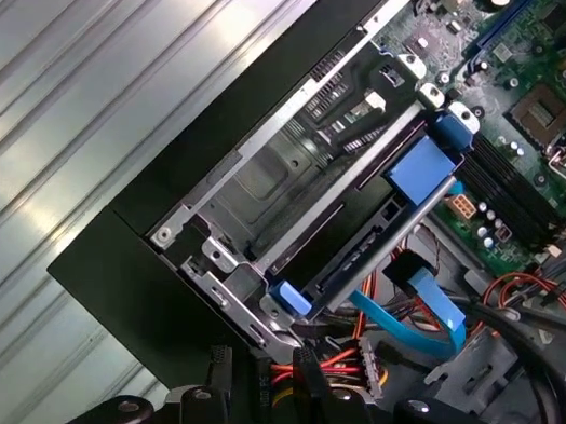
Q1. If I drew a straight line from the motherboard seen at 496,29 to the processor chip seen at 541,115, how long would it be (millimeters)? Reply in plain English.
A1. Going straight from the motherboard seen at 496,29 to the processor chip seen at 541,115 covers 80 mm.

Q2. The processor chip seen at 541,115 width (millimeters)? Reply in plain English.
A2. Side to side, the width of the processor chip seen at 541,115 is about 42 mm.

